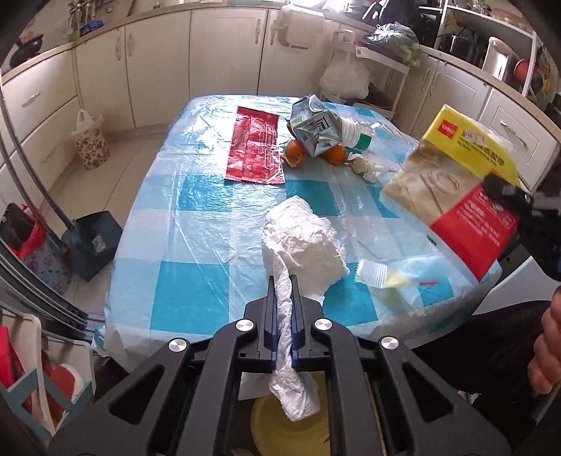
Seen from the camera, the crushed carton located at (316, 128) lies at a depth of 0.22m.
Seen from the camera, the checked tablecloth located at (196, 196) lies at a depth of 0.21m.
Seen from the camera, the red wrapper located at (254, 149) lies at a depth of 0.26m.
Seen from the camera, point (119, 249) lies at a depth of 0.15m.
Seen from the camera, point (309, 134) lies at a depth of 0.22m.
Seen from the camera, the crumpled white plastic bag located at (303, 242) lies at a depth of 0.13m.
From the viewpoint of this photo, point (198, 255) is 0.16m away.
Of the pair point (378, 235) and point (356, 320), the one farther out is point (378, 235).
